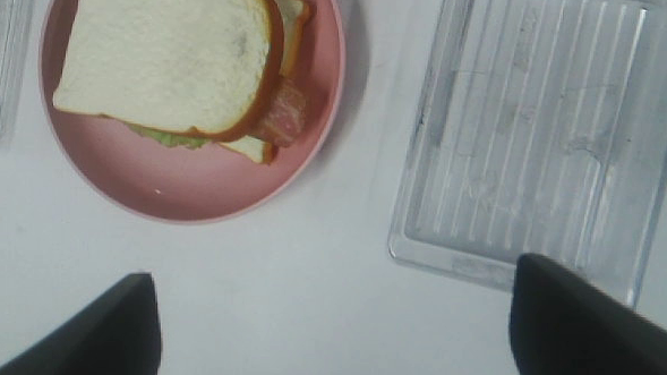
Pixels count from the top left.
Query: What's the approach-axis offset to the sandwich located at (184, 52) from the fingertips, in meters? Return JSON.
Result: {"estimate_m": 0.234}
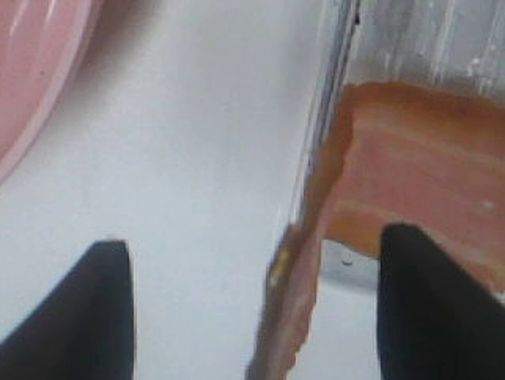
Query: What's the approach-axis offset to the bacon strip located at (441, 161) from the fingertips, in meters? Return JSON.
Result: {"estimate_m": 0.066}
